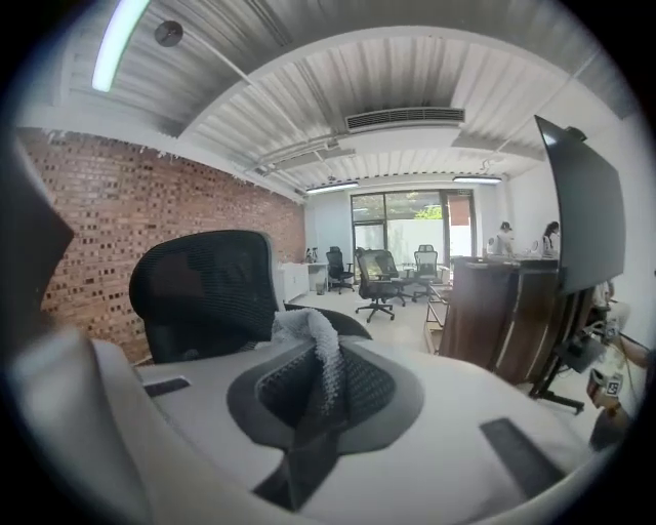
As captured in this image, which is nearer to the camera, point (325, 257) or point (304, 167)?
point (304, 167)

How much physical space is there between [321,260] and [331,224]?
107.9 centimetres

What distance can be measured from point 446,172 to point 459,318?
3804mm

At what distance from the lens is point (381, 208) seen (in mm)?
3940

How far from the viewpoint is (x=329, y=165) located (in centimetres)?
298.6

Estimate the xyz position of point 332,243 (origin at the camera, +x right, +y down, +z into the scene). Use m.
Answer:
(0.127, -0.514, 4.277)

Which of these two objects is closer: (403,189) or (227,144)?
(227,144)

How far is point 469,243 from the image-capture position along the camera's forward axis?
10.179 feet

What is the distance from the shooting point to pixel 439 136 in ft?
4.56

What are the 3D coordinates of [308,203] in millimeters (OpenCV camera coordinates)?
(-596, -1744, 4446)

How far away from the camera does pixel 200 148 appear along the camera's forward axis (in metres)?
1.52

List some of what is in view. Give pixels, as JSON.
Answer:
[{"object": "headrest", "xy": [204, 291]}, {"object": "cloth", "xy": [327, 340]}]

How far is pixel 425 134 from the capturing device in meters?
1.41

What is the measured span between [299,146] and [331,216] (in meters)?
2.35

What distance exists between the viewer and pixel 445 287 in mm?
1433

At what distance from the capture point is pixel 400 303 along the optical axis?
2764mm

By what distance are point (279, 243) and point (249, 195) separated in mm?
1214

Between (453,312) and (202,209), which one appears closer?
(453,312)
